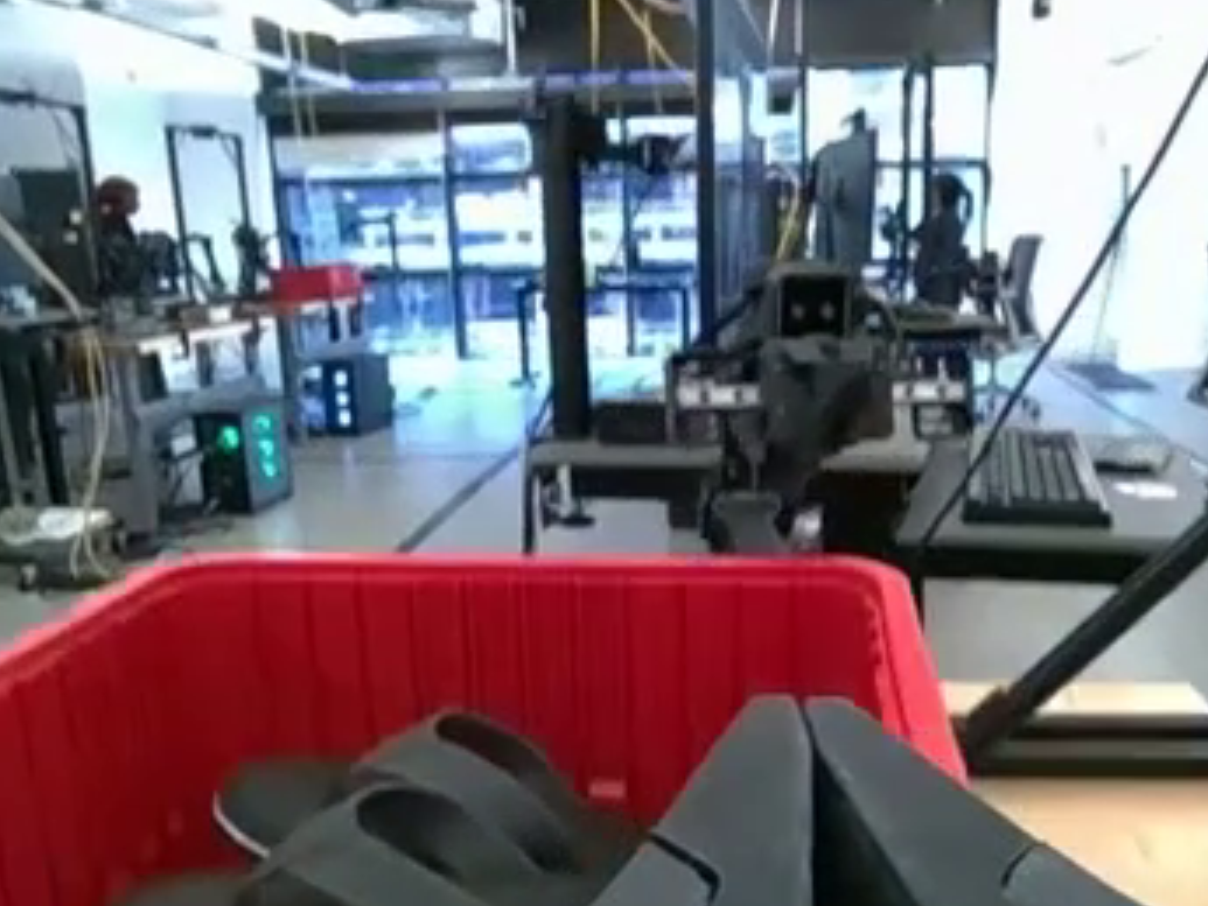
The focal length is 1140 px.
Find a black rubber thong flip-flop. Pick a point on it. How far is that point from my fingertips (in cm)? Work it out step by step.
Where the fingertips would meet: pixel (800, 733), depth ≈ 11.0 cm
Black rubber thong flip-flop: pixel (393, 893), depth ≈ 48.7 cm
Ahead = object depth − fingertip depth = 48.7 − 11.0 = 37.7 cm
Right of the fingertips ≈ -14.0 cm
Down from the fingertips ≈ 13.5 cm
Distance = √(ahead² + right² + down²) = √(37.7² + (-14.0)² + 13.5²) = 42.4 cm
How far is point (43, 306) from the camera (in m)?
4.590
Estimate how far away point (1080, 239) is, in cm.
501.0
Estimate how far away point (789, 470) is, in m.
0.718
